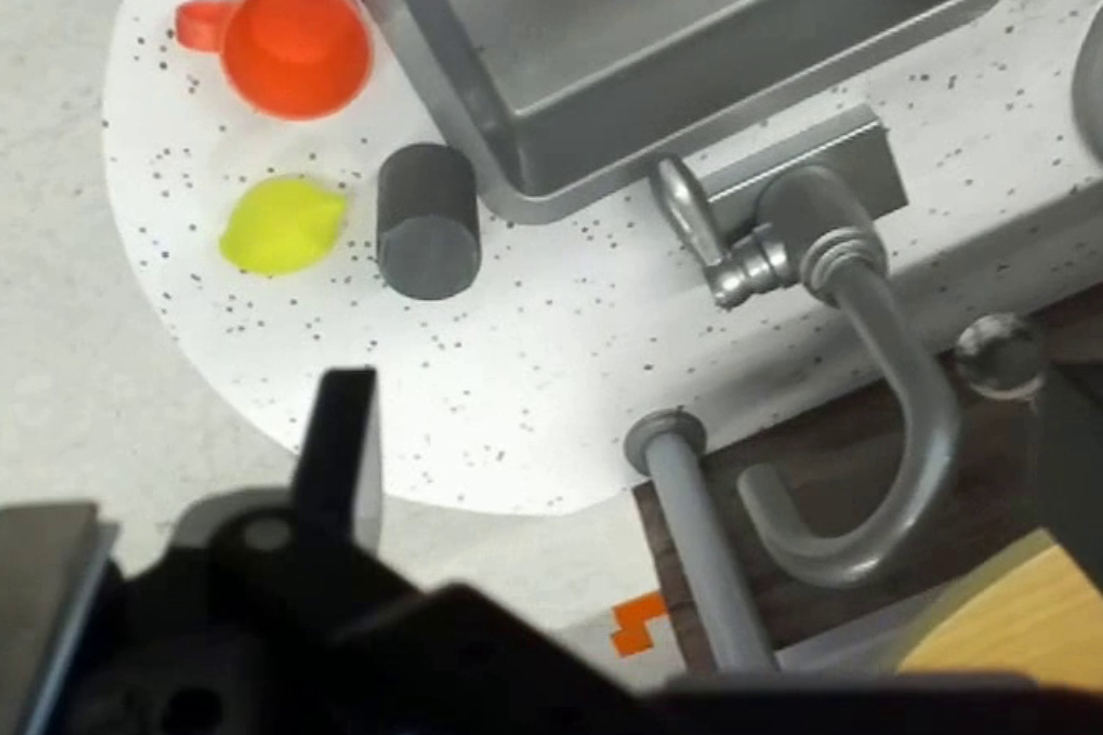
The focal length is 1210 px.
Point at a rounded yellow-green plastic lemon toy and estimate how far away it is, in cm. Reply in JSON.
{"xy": [282, 223], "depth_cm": 52.2}
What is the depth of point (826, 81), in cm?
50.8
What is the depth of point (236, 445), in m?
1.277
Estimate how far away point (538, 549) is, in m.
1.421
